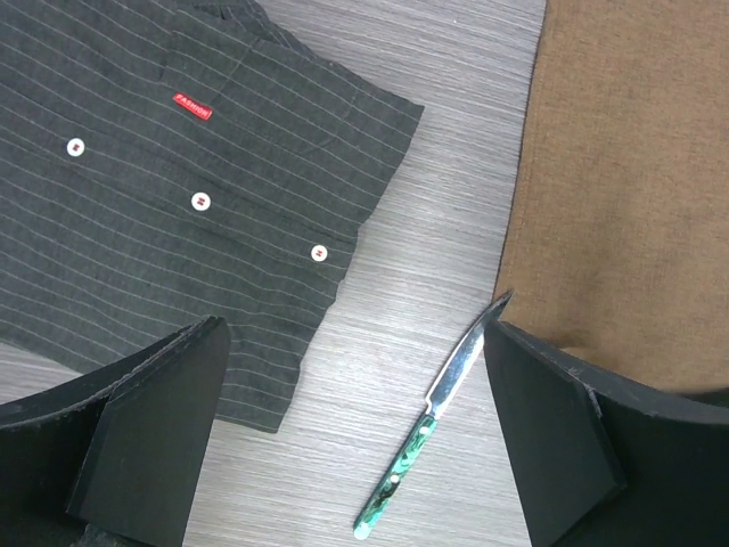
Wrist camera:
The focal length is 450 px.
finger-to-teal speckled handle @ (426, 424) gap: 241 mm
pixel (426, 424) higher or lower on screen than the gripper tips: lower
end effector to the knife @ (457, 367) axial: 93 mm
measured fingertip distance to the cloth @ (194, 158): 193 mm
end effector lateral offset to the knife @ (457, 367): 79 mm to the right
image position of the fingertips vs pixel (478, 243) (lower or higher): lower
